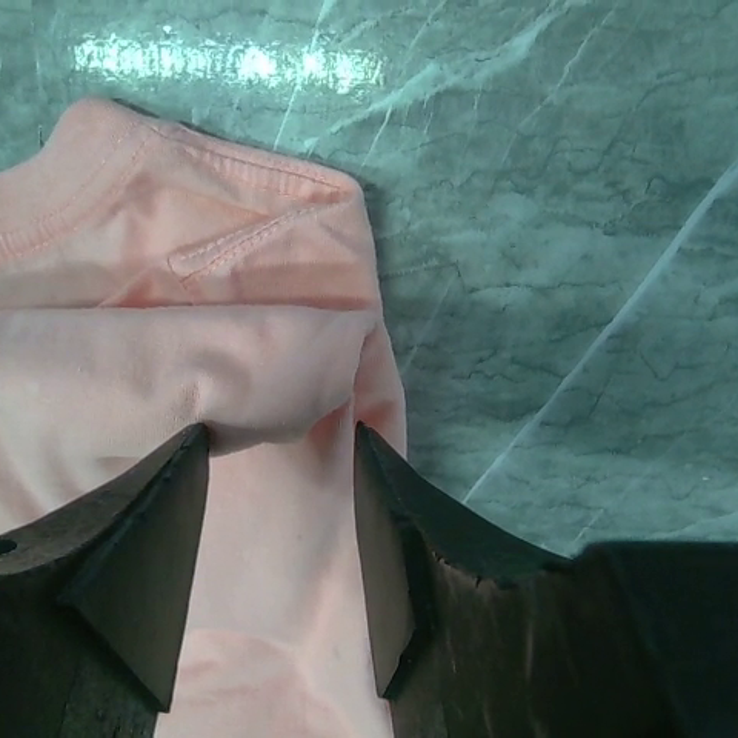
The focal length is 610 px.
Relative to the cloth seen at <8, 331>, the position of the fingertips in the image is lower.
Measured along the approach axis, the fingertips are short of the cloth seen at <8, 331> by 3.6 cm.
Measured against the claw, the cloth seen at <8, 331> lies left.
